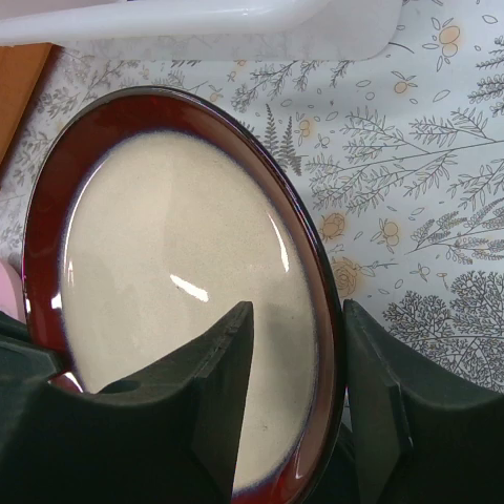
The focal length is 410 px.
| range to the plastic bin at (107,28) from gripper tips | 22.6 cm |
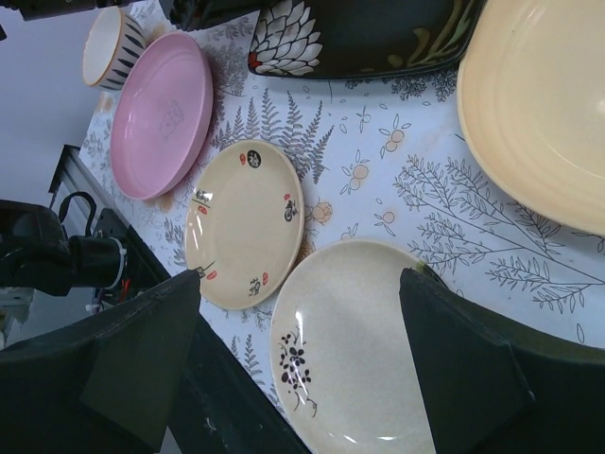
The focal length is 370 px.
| range to the black square floral plate at (305,38) from gripper tips | 23.3 cm |
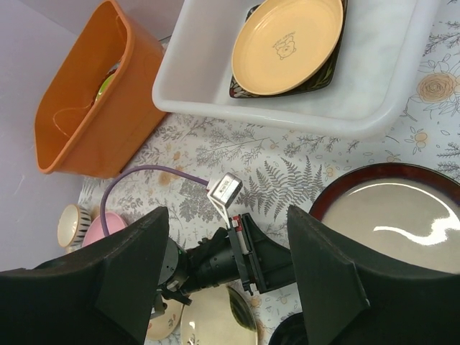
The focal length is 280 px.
| range to the plate at (288,39) from gripper tips | 42.2 cm |
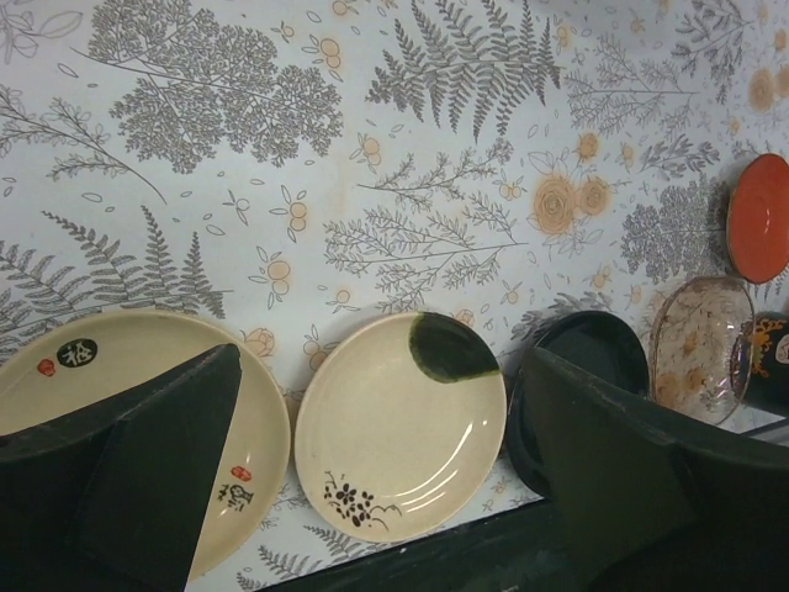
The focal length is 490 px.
| range to the black plate at (593,339) from gripper tips | 28.5 cm |
